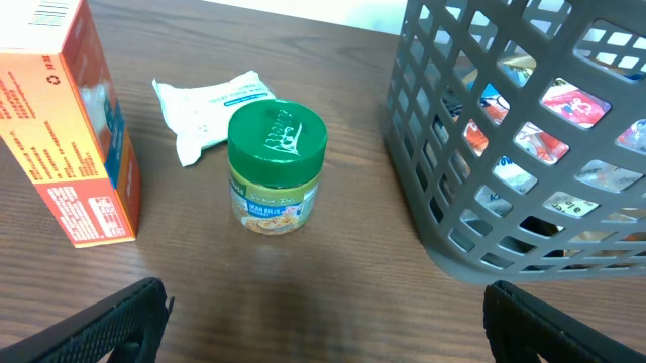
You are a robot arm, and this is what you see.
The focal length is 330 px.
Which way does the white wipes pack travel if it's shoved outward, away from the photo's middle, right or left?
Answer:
left
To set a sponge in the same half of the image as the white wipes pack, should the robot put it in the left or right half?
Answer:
left
